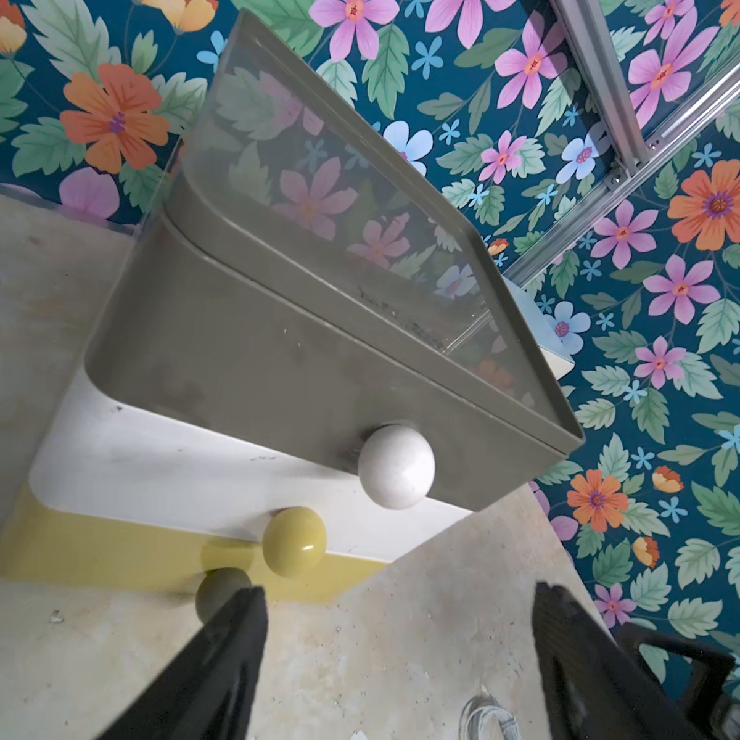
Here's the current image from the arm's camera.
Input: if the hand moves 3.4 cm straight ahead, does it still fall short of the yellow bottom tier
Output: Yes.
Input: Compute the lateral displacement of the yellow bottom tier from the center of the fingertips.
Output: Estimate: 15.2 cm left.
